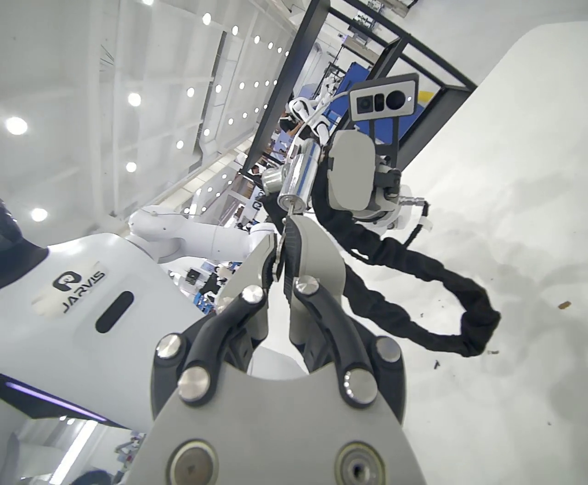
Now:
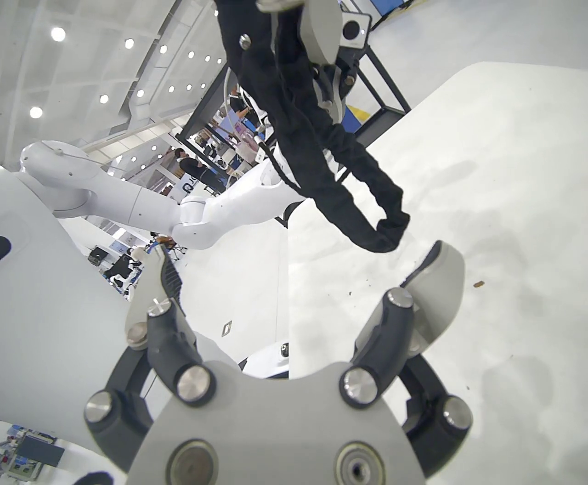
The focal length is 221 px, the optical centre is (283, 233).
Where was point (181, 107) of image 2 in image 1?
[241, 134]
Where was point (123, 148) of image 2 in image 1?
[200, 182]
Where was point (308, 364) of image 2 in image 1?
hidden
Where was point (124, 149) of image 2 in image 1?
[201, 183]
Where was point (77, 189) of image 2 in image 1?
[171, 239]
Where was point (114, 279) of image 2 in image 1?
[207, 295]
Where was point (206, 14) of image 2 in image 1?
[248, 45]
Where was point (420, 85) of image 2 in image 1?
[481, 46]
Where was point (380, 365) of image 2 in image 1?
on the gripper
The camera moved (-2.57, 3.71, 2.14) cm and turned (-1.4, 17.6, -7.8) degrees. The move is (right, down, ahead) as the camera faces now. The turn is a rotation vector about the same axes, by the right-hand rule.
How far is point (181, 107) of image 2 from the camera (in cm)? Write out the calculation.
Match in image 1: (241, 134)
Lens distortion: small
Corrected for the turn = (241, 134) rotated by (1.4, -17.6, 7.8) degrees = (180, 106)
Shift in x = 180 - 181 = -1 px, too small to triangulate
Depth ~ 590.8 cm
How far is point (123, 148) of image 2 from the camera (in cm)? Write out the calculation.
Match in image 1: (200, 182)
Lens distortion: small
Corrected for the turn = (200, 182) rotated by (1.4, -17.6, 7.8) degrees = (119, 148)
Shift in x = 119 - 123 = -4 px, too small to triangulate
Depth ~ 518.8 cm
